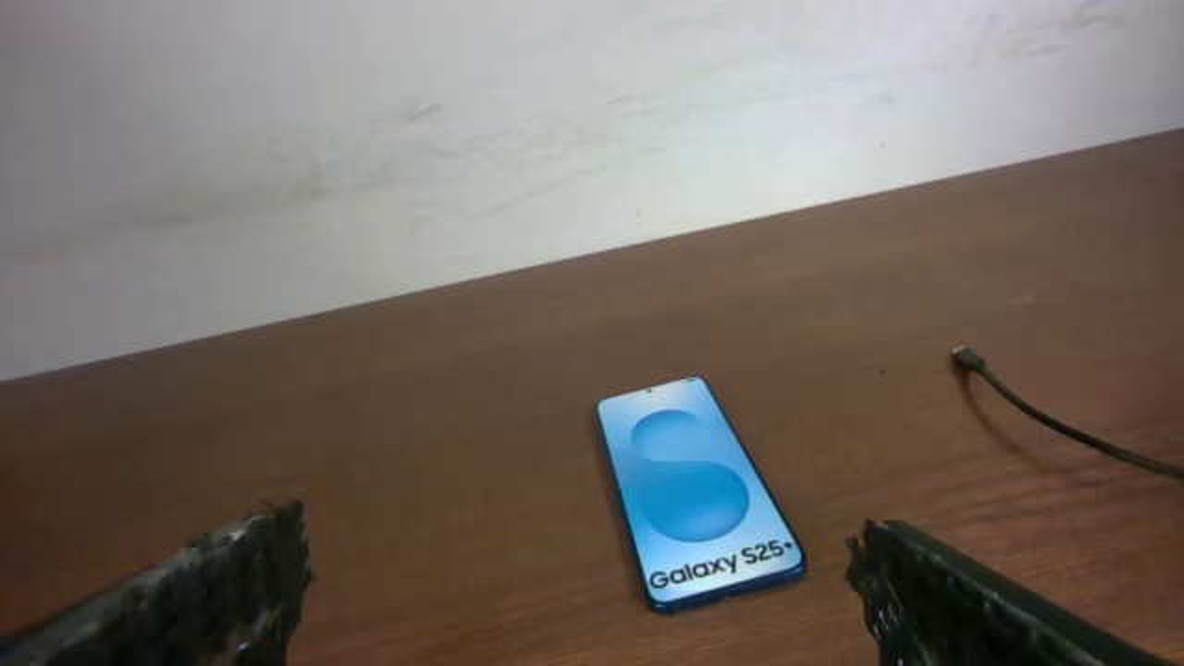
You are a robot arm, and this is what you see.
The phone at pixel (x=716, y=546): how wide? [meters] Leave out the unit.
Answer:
0.076
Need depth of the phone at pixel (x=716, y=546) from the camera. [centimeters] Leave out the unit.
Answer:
28.5
